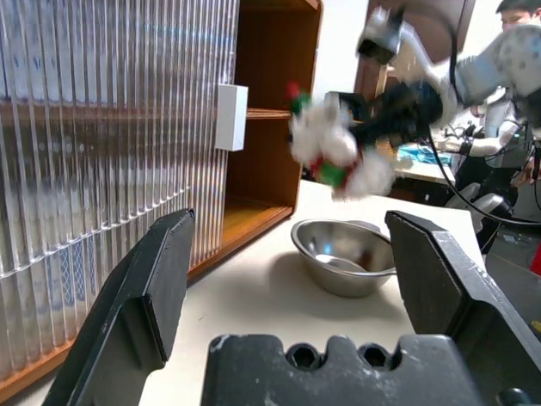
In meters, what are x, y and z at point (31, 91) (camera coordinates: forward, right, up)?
(0.167, -0.119, 0.056)

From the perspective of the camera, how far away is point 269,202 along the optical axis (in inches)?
21.89

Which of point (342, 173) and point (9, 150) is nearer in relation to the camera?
point (9, 150)

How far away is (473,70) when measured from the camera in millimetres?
340

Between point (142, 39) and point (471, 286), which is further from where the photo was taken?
point (142, 39)

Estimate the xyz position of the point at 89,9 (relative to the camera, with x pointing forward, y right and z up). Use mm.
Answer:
(185, -100, 107)

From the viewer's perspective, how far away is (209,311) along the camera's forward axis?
28.9 centimetres

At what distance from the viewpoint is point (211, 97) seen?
30.0 cm

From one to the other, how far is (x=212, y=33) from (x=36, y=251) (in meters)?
0.215

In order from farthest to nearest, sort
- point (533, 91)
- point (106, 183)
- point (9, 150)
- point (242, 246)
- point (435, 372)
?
point (242, 246)
point (533, 91)
point (106, 183)
point (9, 150)
point (435, 372)

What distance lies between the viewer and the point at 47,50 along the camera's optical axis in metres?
0.170

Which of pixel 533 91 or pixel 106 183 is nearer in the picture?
pixel 106 183

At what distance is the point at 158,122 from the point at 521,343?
24.3 centimetres

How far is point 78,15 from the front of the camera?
7.11 inches

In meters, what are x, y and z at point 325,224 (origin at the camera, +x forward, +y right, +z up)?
(0.432, 0.069, -0.028)

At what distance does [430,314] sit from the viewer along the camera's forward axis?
0.081 metres

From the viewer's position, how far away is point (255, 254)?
1.345 ft

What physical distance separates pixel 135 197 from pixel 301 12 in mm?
379

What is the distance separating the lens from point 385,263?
388 mm

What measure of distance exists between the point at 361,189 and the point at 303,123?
3.38 inches

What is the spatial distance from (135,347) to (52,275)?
162 mm

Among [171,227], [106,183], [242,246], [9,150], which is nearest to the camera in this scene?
[171,227]

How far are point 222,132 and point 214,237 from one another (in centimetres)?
10.9
